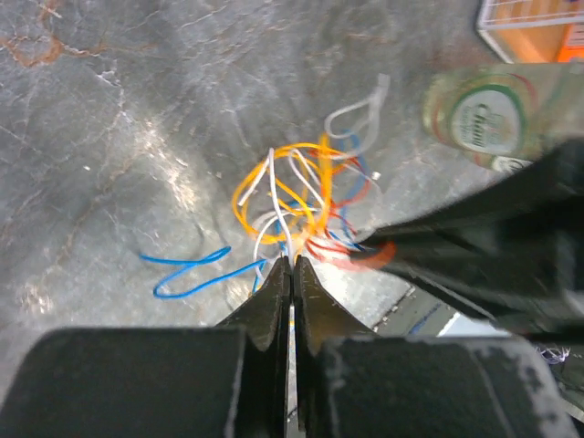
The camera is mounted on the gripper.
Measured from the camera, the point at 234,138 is nineteen centimetres away.
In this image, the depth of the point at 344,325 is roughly eight centimetres.
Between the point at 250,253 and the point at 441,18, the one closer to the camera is the point at 250,253.
